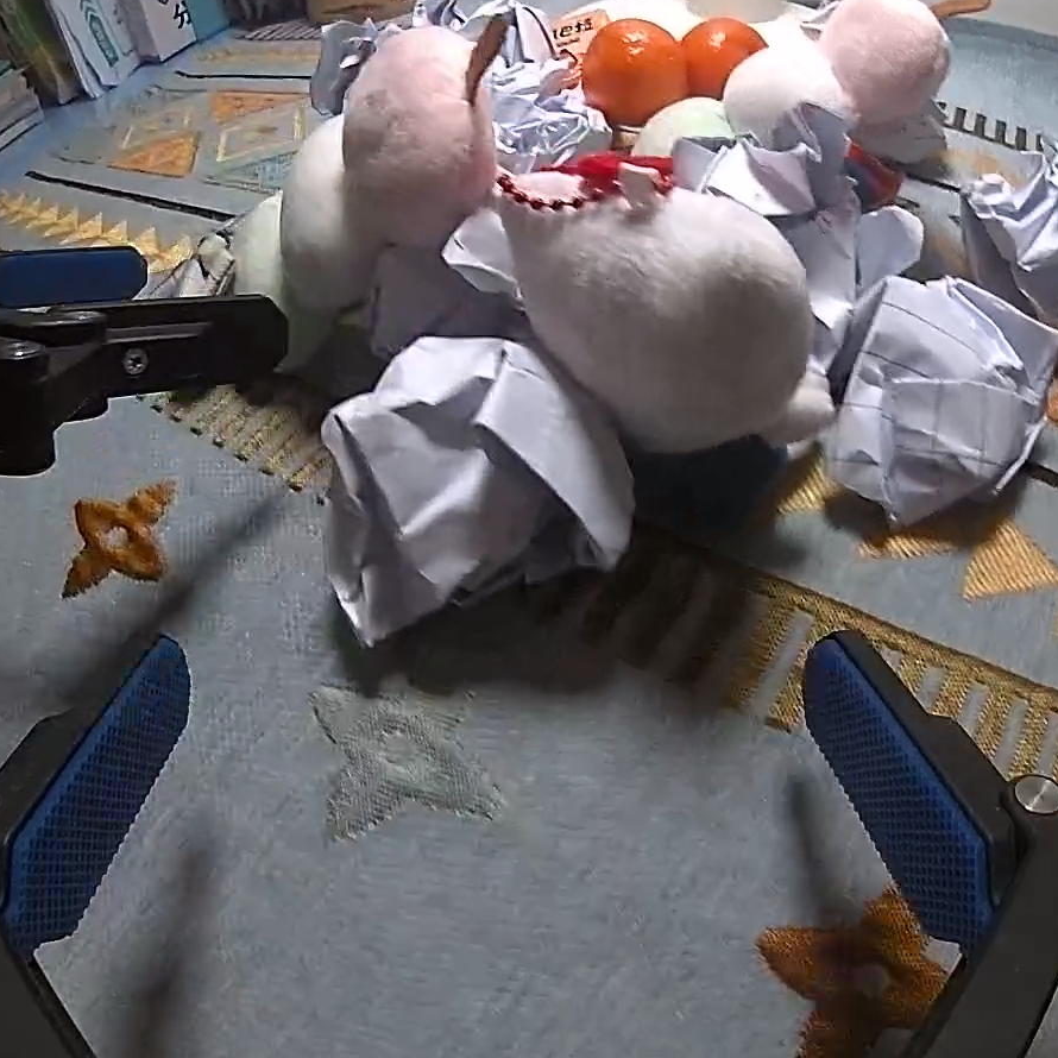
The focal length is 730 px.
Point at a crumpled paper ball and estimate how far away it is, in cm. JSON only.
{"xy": [470, 486], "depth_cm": 12.2}
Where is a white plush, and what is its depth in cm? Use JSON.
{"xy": [673, 308], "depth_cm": 10.7}
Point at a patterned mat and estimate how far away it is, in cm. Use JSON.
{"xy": [483, 951], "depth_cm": 10.0}
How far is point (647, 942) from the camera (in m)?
0.097
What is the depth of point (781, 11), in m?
0.310
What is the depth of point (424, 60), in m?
0.135
